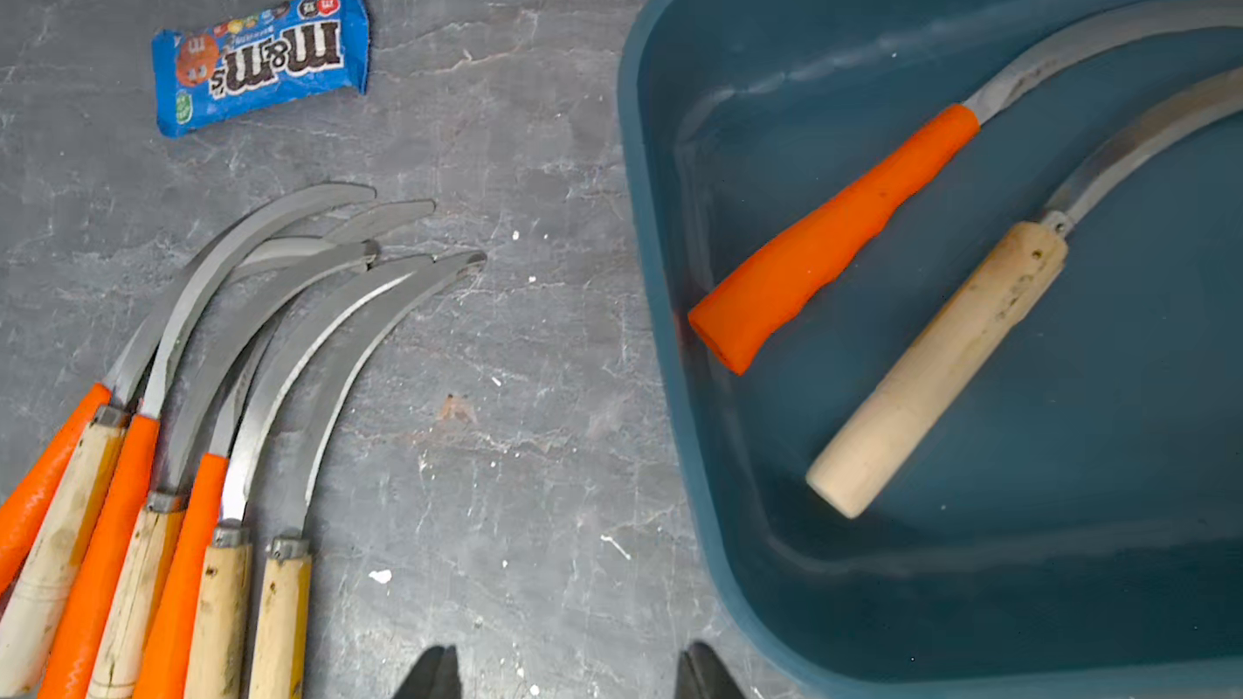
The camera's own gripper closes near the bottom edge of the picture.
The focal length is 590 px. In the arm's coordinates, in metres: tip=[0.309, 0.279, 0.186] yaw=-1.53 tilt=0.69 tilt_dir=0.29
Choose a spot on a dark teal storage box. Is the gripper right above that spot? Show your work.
Dark teal storage box: at (1105, 499)
Where the gripper would land: (648, 546)
Gap right in the image ≈ 0.175 m
Gap up in the image ≈ 0.022 m
Image right, in the arm's axes = (cos(yaw), sin(yaw)) = (cos(-1.53), sin(-1.53)) = (0.041, -0.999)
Image up, in the arm's axes = (-sin(yaw), cos(yaw)) = (0.999, 0.041)
Move = gap right · image right + gap up · image up = 0.175 · (0.041, -0.999) + 0.022 · (0.999, 0.041) = (0.029, -0.174) m
New position = tip + move = (0.309, 0.279) + (0.029, -0.174) = (0.338, 0.105) m
Length of the move = √(0.029² + (-0.174)²) = 0.176 m
Lined up (within 0.02 m)? 0.176 ≥ 0.02, so no
